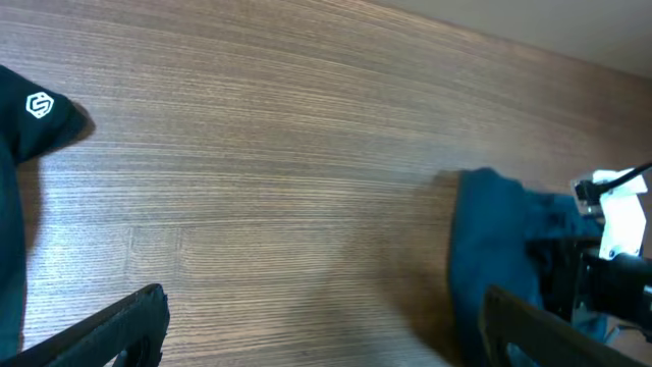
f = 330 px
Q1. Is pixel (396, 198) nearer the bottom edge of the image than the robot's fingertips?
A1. no

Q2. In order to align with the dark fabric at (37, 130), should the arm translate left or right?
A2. left

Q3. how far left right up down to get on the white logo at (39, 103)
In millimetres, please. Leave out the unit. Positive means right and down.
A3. [-216, -18]

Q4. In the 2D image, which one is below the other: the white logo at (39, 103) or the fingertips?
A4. the fingertips

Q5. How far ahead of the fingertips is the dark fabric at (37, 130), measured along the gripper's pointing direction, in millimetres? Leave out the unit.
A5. 166

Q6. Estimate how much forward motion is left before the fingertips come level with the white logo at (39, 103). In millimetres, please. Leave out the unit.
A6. 175

